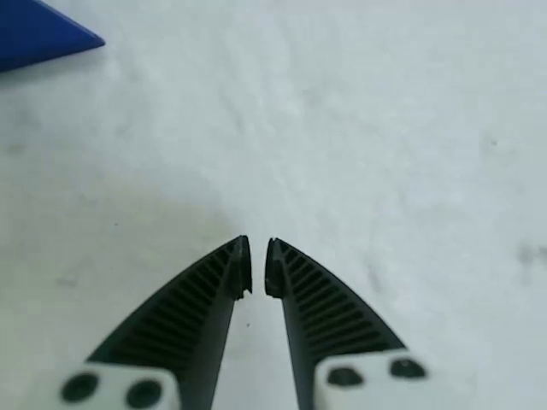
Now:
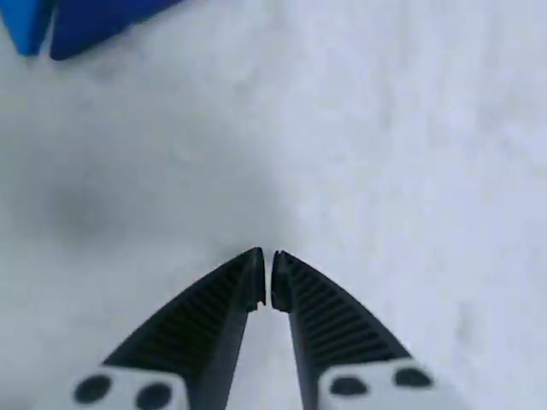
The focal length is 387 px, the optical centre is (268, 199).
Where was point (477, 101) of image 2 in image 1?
[301, 91]
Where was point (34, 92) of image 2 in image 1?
out of view
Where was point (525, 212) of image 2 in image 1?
[382, 162]
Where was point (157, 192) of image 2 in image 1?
[85, 235]
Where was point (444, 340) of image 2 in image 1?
[373, 298]
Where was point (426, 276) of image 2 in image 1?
[329, 241]
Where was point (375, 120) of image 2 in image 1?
[233, 126]
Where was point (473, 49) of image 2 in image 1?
[282, 56]
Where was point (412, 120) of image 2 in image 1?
[261, 119]
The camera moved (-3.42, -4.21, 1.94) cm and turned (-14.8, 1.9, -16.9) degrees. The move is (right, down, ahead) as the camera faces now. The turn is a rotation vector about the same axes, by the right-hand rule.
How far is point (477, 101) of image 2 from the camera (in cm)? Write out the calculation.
Same point in image 1: (301, 91)
Lens distortion: small
With the camera's turn undone = (301, 91) rotated by (14.8, -1.9, 16.9) degrees = (340, -11)
Shift in x = 340 - 477 = -137 px
Pixels from centre = 340 - 268 = 72 px
Depth = (focal length × move right - pixels from centre × move ahead) / shift = (387 × (-3.42) - 72 × 1.94) / (-137) = (-1323.54 - 139.68) / (-137) = -1463.22 / (-137) = 10.7 cm
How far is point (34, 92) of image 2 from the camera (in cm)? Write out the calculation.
Same point in image 1: out of view, so can't triangulate
Depth ≈ 11.0 cm
